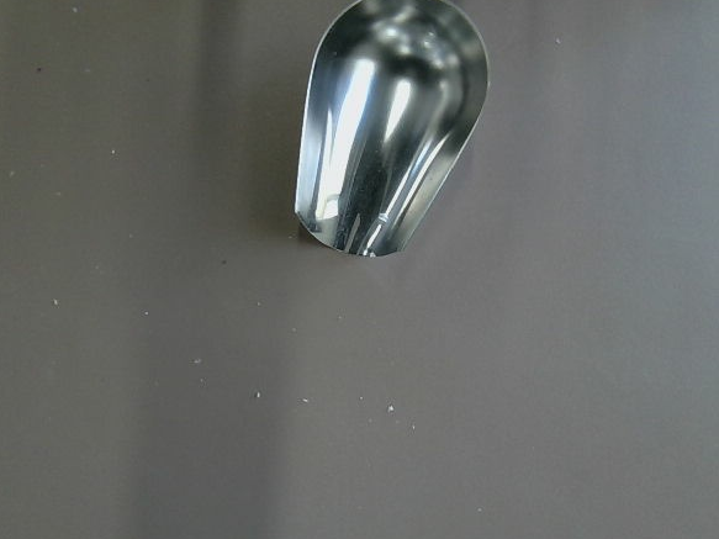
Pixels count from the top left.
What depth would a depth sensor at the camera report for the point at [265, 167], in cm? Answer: Roughly 34.9 cm
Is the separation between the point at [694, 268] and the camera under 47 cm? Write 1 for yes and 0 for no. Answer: 1
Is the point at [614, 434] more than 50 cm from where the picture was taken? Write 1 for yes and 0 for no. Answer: 0
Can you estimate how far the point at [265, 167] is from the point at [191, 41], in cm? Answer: Roughly 9.1 cm
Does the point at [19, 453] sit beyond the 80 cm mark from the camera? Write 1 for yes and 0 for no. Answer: 0
